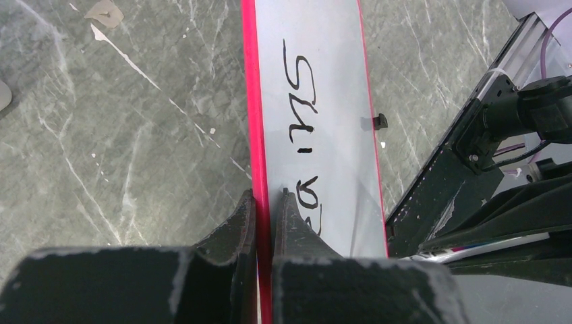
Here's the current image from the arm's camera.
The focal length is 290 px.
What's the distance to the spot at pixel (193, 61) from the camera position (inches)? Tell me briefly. It's about 13.9 inches away.
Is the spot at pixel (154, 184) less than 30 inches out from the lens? Yes.
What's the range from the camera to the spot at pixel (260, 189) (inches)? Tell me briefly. About 5.1 inches from the camera.
